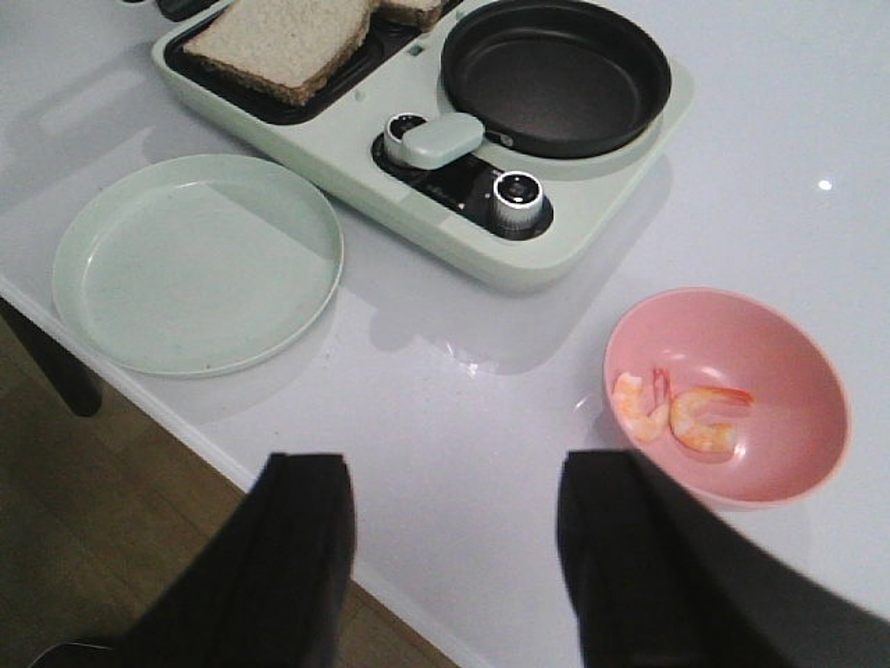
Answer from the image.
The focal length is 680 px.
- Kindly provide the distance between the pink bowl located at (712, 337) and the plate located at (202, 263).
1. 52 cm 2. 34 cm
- 2
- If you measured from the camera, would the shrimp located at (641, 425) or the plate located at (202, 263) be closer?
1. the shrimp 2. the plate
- 1
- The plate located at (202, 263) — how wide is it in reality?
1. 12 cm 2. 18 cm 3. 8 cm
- 2
